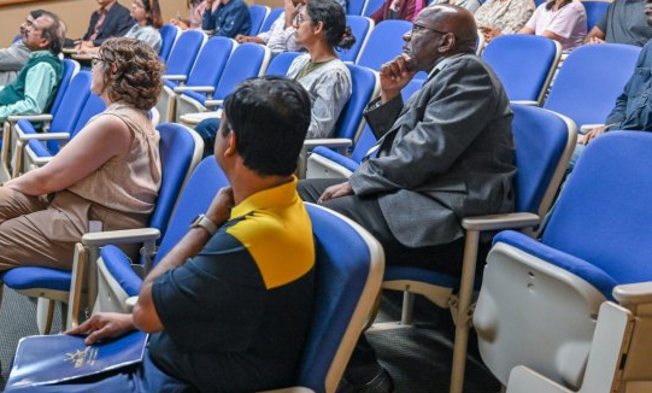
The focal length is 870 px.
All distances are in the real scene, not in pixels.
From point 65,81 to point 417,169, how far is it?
228 centimetres

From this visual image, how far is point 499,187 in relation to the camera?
228 centimetres

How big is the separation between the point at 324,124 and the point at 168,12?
6090 mm

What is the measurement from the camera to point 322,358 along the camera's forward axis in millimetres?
1391

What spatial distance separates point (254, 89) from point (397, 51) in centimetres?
312

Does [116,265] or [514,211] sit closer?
[116,265]

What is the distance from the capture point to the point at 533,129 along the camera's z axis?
7.72 ft

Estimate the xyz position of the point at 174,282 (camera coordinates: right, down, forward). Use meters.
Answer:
(-0.24, 0.13, 1.34)

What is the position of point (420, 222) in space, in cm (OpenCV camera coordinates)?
(24, 7, 226)

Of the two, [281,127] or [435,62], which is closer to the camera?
[281,127]

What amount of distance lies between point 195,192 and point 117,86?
54cm

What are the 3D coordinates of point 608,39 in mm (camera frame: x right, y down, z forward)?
(1433, -800, 4596)

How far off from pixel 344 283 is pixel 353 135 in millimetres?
1942

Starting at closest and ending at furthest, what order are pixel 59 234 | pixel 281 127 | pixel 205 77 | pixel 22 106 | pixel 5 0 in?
1. pixel 281 127
2. pixel 59 234
3. pixel 22 106
4. pixel 205 77
5. pixel 5 0

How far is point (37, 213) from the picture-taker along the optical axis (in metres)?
2.32

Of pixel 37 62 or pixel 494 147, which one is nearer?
pixel 494 147

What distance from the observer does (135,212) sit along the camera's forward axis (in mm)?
2362

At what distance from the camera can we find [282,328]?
54.2 inches

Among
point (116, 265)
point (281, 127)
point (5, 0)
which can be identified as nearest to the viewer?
point (281, 127)

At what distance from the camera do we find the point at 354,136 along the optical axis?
129 inches

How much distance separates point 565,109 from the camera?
11.1 feet

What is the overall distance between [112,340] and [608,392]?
3.14ft

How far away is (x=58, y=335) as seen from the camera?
1.68 metres
